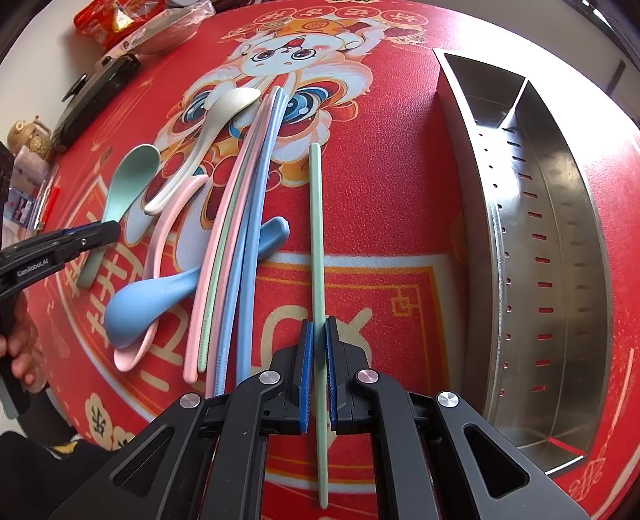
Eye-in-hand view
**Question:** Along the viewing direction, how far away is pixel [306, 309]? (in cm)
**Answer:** 13.1 cm

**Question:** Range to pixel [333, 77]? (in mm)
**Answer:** 187 mm

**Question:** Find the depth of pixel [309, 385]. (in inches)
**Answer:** 3.3 in

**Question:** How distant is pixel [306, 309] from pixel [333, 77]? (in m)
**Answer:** 0.200 m

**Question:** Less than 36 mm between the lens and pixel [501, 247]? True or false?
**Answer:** false

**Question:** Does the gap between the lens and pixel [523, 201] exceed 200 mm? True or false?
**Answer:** false

